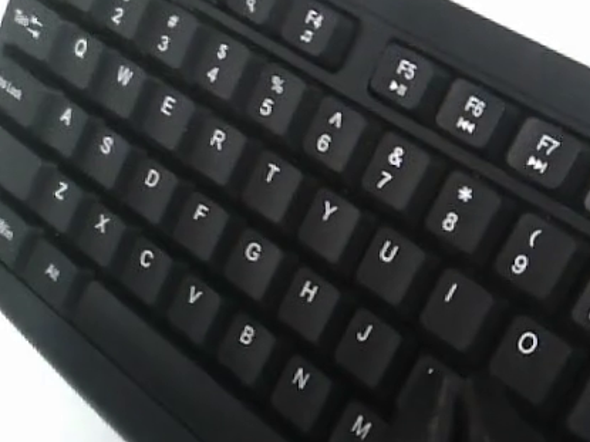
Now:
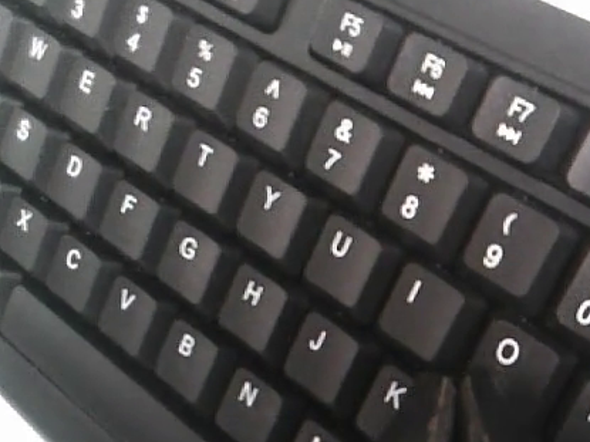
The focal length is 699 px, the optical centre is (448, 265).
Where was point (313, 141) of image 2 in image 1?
[369, 164]
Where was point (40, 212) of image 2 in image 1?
[118, 217]
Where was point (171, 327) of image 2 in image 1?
[233, 320]
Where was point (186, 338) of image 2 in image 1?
[247, 329]
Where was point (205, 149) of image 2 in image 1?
[272, 168]
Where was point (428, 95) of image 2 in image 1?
[470, 130]
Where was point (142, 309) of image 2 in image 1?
[208, 303]
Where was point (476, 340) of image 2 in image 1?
[502, 333]
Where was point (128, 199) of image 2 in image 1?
[201, 208]
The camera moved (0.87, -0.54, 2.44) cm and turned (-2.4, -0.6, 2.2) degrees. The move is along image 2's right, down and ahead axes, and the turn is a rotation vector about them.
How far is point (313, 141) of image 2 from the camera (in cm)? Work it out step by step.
Match in image 1: (369, 164)
Lens distortion: small
With the camera's turn undone = (369, 164) rotated by (2.4, 0.6, -2.2) degrees = (371, 137)
Parallax in x = 371 - 313 = 58 px
Pixels from centre = 371 - 448 = -77 px
Depth = (focal length * move right - pixels from centre * move ahead) / parallax = (699 * 0.87 - (-77) * 2.44) / 58 = (608.13 - (-187.88)) / 58 = 796.01 / 58 = 13.7 cm
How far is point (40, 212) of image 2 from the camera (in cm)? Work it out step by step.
Match in image 1: (118, 217)
Lens distortion: small
With the camera's turn undone = (118, 217) rotated by (2.4, 0.6, -2.2) degrees = (124, 200)
Parallax in x = 124 - 40 = 84 px
Pixels from centre = 124 - 448 = -324 px
Depth = (focal length * move right - pixels from centre * move ahead) / parallax = (699 * 0.87 - (-324) * 2.44) / 84 = (608.13 - (-790.56)) / 84 = 1398.69 / 84 = 16.7 cm
